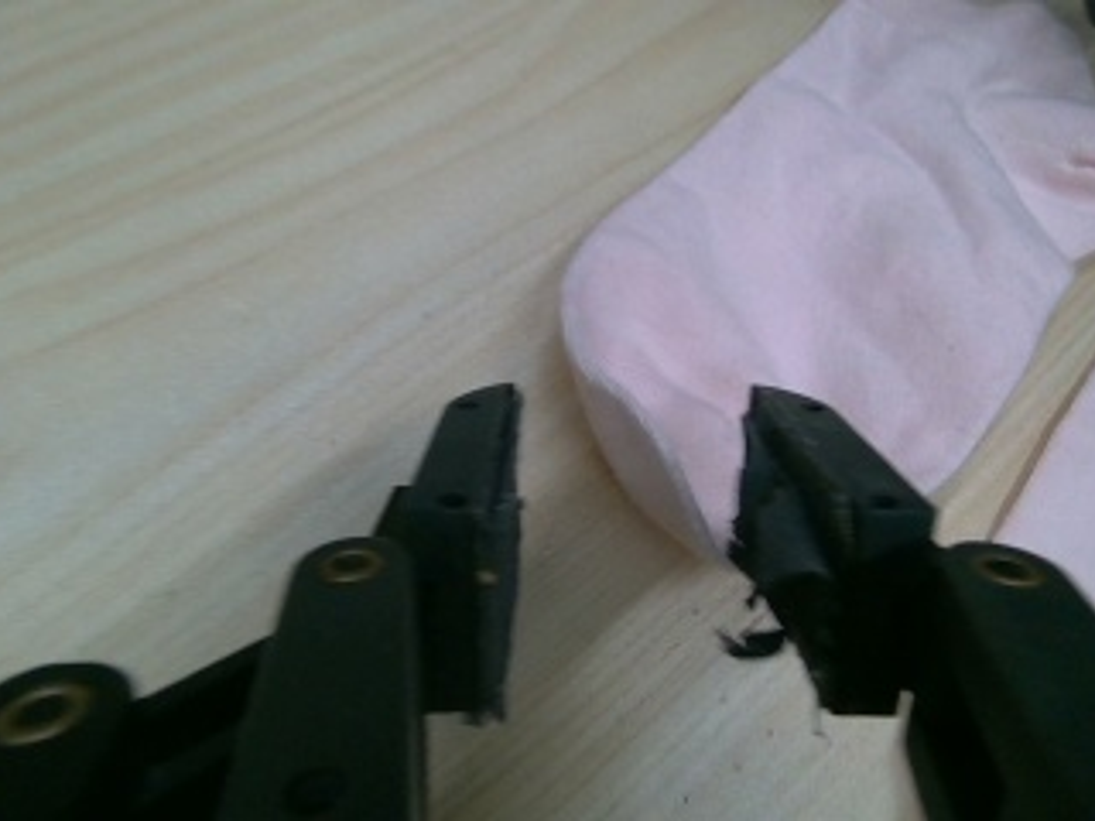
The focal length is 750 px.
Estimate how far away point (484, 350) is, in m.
0.134
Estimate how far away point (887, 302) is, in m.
0.144
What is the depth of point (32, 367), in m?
0.118
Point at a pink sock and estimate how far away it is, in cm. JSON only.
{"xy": [833, 265], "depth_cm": 14.7}
